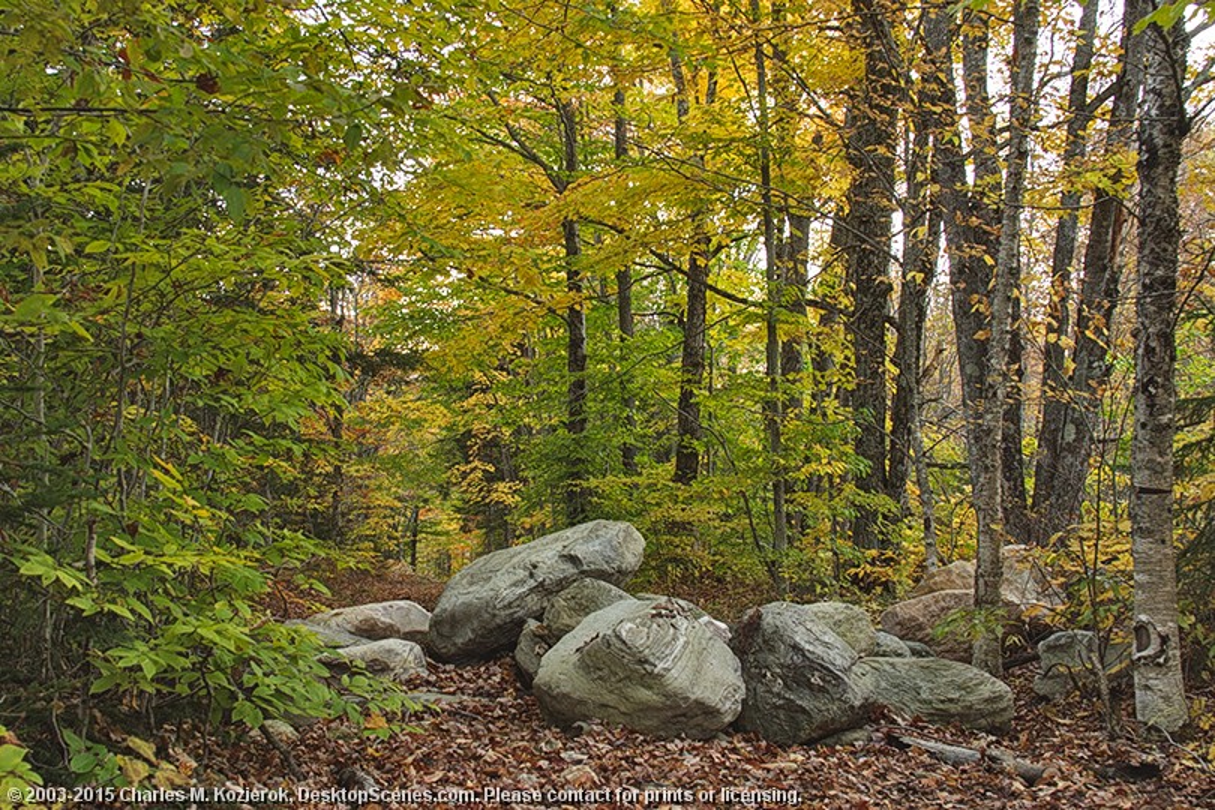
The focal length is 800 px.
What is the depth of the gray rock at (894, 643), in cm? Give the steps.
Opposite edges: (872, 652), (913, 656)
True size ≈ 39.8 cm
Size in the image = √((913 − 872)² + (656 − 652)²) = 41 px
Depth = focal length × true size / size in the image = 800 × 39.8 / 41 = 776.6 cm
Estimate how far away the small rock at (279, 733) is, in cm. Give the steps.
Opposite edges: (268, 719), (292, 743)
True size ≈ 22.2 cm
Size in the image = √((292 − 268)² + (743 − 719)²) = 34 px
Depth = focal length × true size / size in the image = 800 × 22.2 / 34 = 522.4 cm
